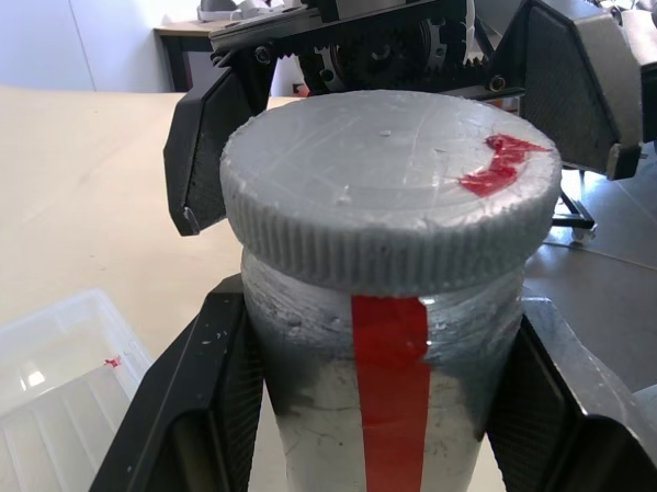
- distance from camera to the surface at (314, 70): 5.3 in.
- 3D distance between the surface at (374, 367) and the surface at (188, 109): 2.8 in.
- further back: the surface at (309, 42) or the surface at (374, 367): The surface at (309, 42).
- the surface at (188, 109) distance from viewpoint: 3.8 in.
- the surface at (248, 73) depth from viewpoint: 4.9 in.
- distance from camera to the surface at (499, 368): 2.6 in.
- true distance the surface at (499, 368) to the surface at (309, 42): 4.0 in.
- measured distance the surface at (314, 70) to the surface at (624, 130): 3.5 in.
